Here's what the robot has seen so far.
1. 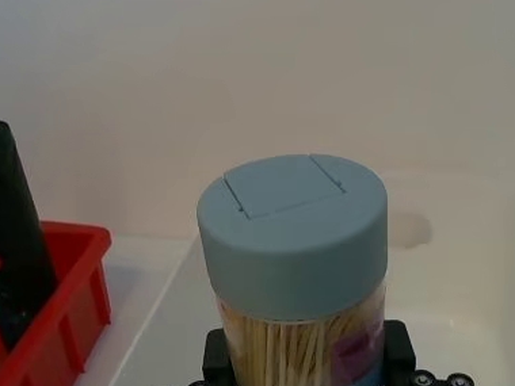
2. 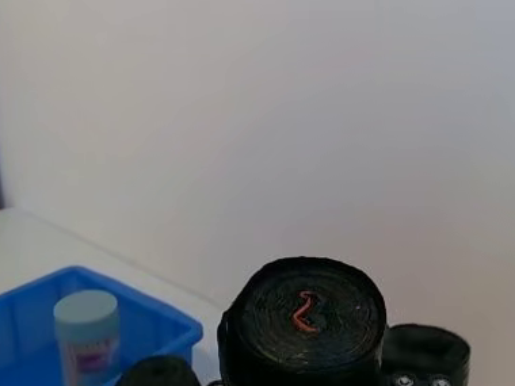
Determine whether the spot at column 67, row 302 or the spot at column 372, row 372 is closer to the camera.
It's the spot at column 372, row 372.
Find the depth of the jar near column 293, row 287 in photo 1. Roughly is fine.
It's roughly 11cm from the lens.
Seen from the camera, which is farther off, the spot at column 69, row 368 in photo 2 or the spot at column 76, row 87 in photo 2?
My answer is the spot at column 76, row 87 in photo 2.
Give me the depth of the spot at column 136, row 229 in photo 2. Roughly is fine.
Roughly 68cm.
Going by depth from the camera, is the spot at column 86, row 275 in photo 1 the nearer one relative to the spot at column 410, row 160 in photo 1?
Yes
